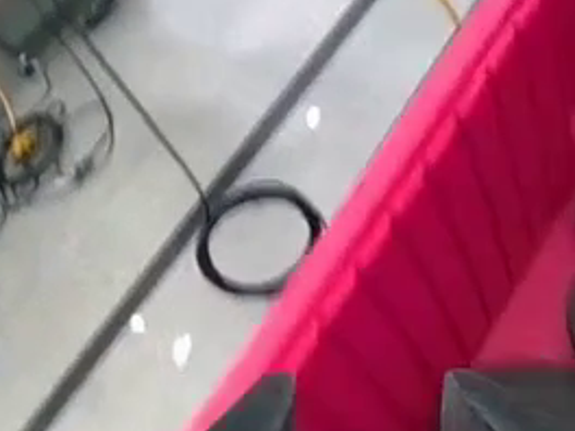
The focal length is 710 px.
Tell me how far into the scene the spot at pixel (412,44) sits, measured from the camera. In centimetres, please. Tell me briefly.
Answer:
Maybe 191 centimeters.
Tell me how far into the scene the spot at pixel (166,214) sits, measured from the camera. In centimetres, please. Tell me briefly.
Answer:
Maybe 194 centimeters.
Tell me how far into the scene the spot at pixel (543,247) sits, measured from the camera. In centimetres, please. Tell me briefly.
Answer:
Maybe 51 centimeters.
Tell me how far into the scene the spot at pixel (96,66) sits, measured from the camera. In centimetres, please. Tell me briefly.
Answer:
Maybe 248 centimeters.
